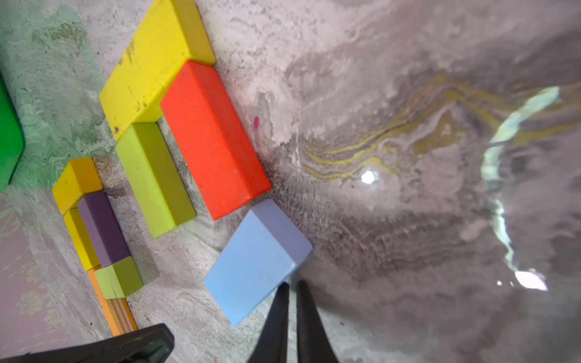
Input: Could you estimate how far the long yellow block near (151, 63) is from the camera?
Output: The long yellow block near (151, 63) sits about 9.5 centimeters away.
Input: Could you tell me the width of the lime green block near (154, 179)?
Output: I'd put it at 3.2 centimeters.
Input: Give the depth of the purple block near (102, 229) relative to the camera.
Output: Approximately 18.0 centimeters.
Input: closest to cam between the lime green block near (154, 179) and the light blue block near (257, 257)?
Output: Closer: the light blue block
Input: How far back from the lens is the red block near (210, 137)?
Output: 8.5 centimeters from the camera.
